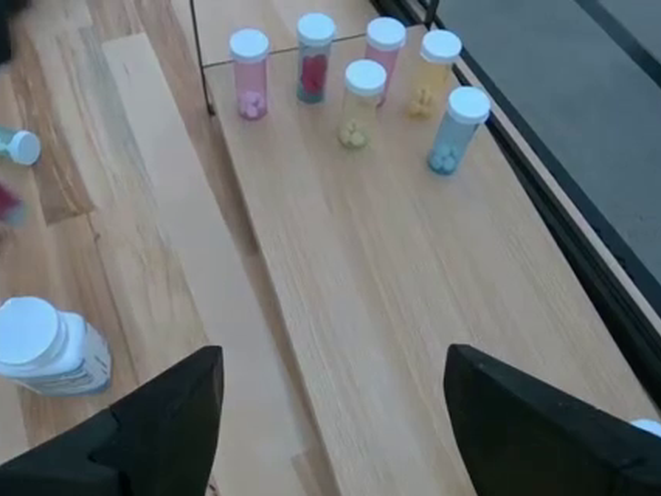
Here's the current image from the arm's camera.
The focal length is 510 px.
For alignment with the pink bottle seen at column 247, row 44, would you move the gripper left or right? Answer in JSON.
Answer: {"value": "left"}
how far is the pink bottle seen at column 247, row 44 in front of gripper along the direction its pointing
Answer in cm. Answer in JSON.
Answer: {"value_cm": 27.6}
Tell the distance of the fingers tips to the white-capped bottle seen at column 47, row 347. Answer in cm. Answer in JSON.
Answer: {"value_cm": 21.5}
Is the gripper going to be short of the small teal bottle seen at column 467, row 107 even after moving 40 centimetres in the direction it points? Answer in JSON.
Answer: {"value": false}
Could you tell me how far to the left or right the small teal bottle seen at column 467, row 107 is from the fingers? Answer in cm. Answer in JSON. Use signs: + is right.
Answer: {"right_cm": 9.8}
